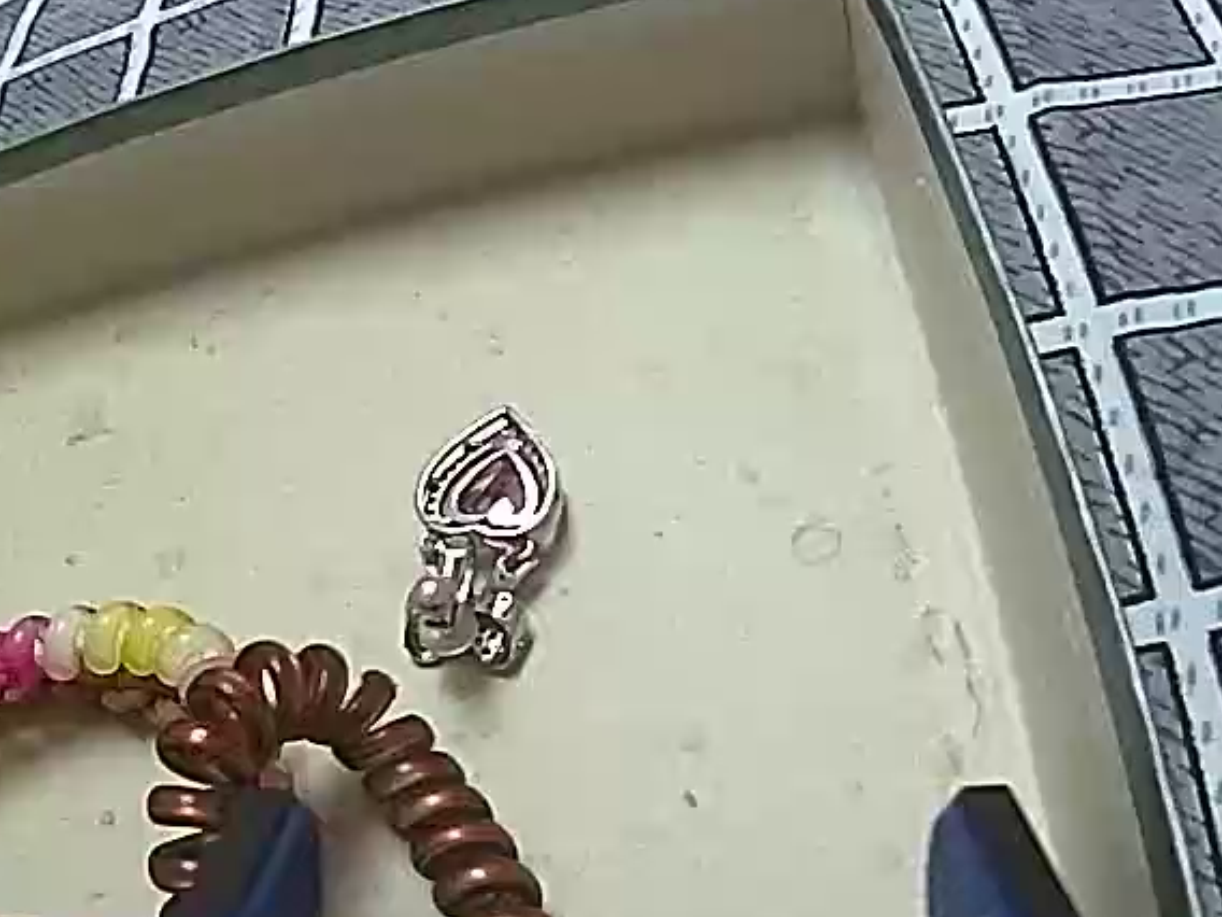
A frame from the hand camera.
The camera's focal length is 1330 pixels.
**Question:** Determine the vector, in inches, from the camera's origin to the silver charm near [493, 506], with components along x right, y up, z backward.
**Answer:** [-0.6, -0.1, -6.4]

